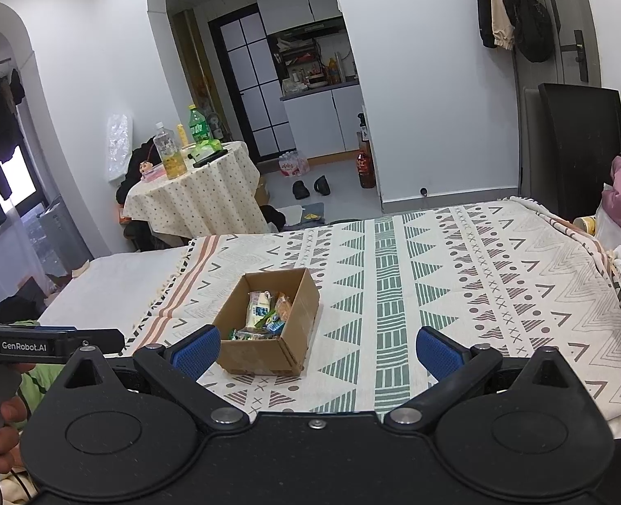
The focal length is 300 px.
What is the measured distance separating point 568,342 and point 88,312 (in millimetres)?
1336

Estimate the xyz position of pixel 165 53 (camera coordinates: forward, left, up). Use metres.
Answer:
(1.502, 0.947, 1.288)

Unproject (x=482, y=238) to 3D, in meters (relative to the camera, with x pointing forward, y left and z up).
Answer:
(0.657, -0.417, 0.035)

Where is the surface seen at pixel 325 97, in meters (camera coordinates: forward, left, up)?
(2.559, -0.128, 1.428)

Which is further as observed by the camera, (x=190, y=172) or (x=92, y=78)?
(x=92, y=78)

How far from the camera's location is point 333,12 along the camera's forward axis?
213.9 cm

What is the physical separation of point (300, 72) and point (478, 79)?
2.01 metres

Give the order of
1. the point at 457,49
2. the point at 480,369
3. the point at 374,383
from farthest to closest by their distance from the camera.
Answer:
the point at 457,49, the point at 374,383, the point at 480,369

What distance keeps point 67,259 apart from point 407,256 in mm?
2456

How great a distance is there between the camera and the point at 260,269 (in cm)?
84.4

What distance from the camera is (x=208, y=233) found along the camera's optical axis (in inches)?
44.42

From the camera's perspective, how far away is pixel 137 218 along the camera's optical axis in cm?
110.4

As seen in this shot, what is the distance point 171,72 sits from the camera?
1.59 metres

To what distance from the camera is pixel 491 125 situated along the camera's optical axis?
1398mm

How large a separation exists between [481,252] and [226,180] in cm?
94.1

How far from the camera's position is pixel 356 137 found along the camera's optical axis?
2736mm

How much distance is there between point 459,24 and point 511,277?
4.650ft

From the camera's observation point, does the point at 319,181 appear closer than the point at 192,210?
No

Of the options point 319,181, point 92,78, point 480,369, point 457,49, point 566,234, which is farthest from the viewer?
point 319,181

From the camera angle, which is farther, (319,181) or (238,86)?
(238,86)

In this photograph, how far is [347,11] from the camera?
1199 millimetres

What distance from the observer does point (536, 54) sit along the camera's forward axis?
0.81m

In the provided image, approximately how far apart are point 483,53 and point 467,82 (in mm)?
207
